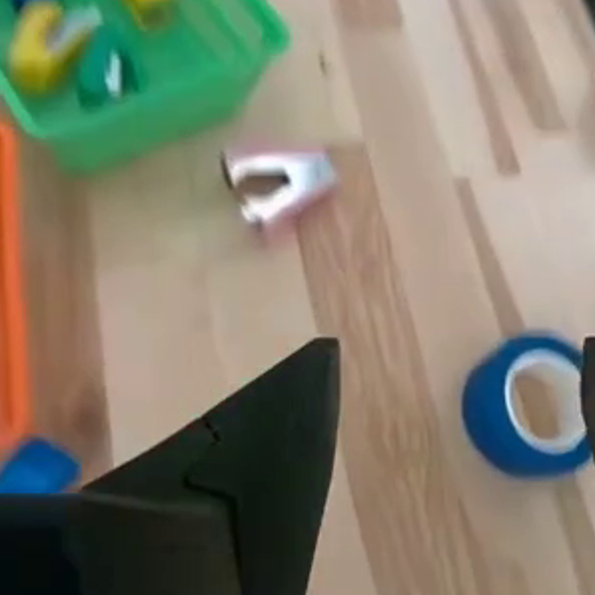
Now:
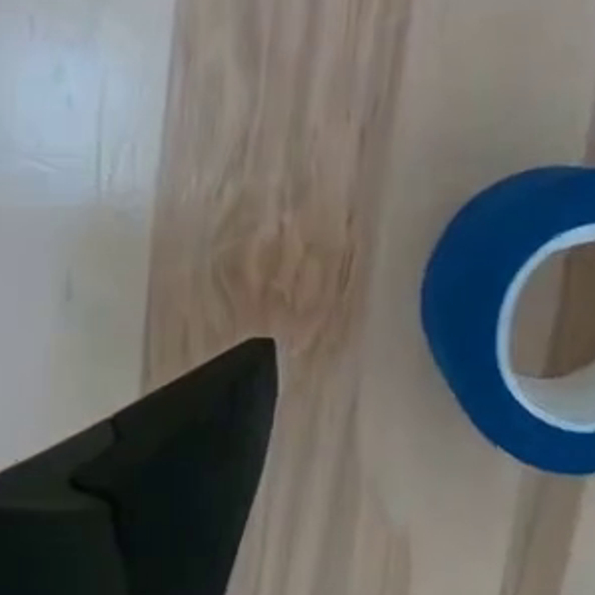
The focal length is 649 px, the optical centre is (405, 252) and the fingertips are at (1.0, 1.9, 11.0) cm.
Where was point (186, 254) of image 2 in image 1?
[357, 445]
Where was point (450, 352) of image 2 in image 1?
[489, 442]
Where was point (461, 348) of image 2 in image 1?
[497, 432]
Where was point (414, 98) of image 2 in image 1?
[426, 346]
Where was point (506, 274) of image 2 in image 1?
[500, 387]
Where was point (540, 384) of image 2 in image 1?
[537, 439]
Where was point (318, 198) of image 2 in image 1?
[404, 401]
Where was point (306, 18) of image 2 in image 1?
[371, 329]
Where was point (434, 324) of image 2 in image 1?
[476, 433]
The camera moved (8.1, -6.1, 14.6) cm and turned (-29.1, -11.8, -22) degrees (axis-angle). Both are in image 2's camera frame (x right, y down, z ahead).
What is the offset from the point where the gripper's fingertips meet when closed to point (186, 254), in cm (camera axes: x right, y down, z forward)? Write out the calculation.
Same point in image 1: (357, 445)
Lens distortion: small
With the camera's turn undone = (357, 445) rotated by (29.1, 11.8, 22) degrees = (486, 109)
Parallax in x = 486 - 186 = 300 px
Pixels from centre = 486 - 405 = 81 px
Depth = (focal length × move right - pixels from centre × move ahead) / parallax = (649 × 8.1 - 81 × 14.6) / 300 = (5256.9 - 1182.6) / 300 = 4074.3 / 300 = 13.6 cm
Right of the camera = (x - centre x) × depth / focal length = (186 - 405) × 13.6 / 649 = -4.6 cm
Down from the camera = (y - centre y) × depth / focal length = (254 - 252) × 13.6 / 649 = 0.0 cm
From the fingertips = (right, down, depth) - fingertips = (-4.6, 0.0, 13.6) - (1.0, 1.9, 11.0) = (-5.6, -1.9, 2.6) cm
If I closed now, would that point be between the fingertips? no
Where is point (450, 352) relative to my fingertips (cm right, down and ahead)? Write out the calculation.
Same point in image 1: (489, 442)
Lens distortion: small
With the camera's turn undone = (489, 442) rotated by (29.1, 11.8, 22) degrees = (610, 157)
Parallax in y = 157 - 352 = -195 px
Pixels from centre = 157 - 252 = -95 px
Depth = (focal length × move down - pixels from centre × move ahead) / parallax = (649 × (-6.1) - (-95) × 14.6) / (-195) = (-3958.9 - (-1387)) / (-195) = -2571.9 / (-195) = 13.2 cm
Right of the camera = (x - centre x) × depth / focal length = (450 - 405) × 13.2 / 649 = 0.9 cm
Down from the camera = (y - centre y) × depth / focal length = (352 - 252) × 13.2 / 649 = 2.0 cm
From the fingertips = (right, down, depth) - fingertips = (0.9, 2.0, 13.2) - (1.0, 1.9, 11.0) = (-0.1, 0.1, 2.2) cm
If I closed now, would that point be between the fingertips? no
